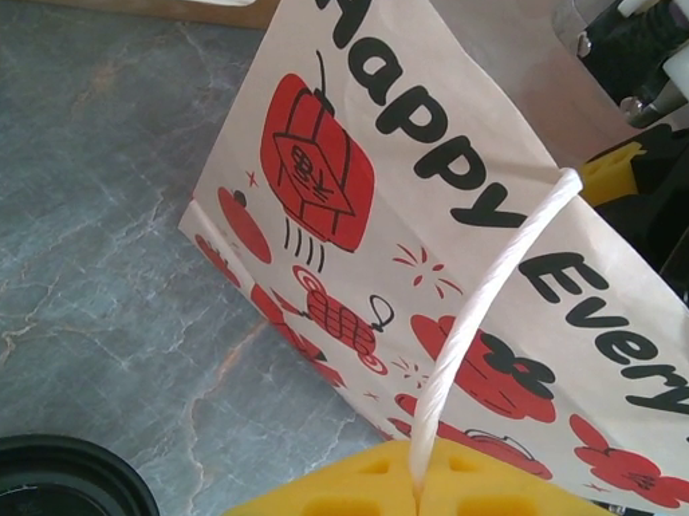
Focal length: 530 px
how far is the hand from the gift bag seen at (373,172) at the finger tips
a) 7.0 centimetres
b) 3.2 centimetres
a)

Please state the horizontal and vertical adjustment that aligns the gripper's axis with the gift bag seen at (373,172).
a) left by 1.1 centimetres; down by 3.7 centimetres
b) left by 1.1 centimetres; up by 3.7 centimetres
b)

